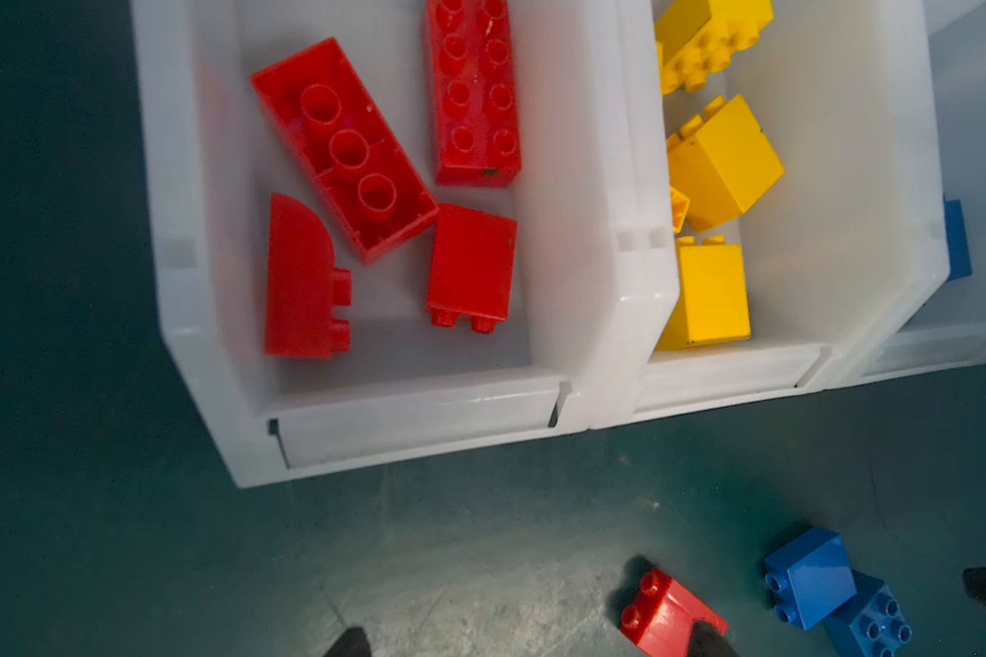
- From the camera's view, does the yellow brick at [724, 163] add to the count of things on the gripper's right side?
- yes
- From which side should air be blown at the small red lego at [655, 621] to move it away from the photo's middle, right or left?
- left
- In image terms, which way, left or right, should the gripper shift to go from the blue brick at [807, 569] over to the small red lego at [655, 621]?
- left
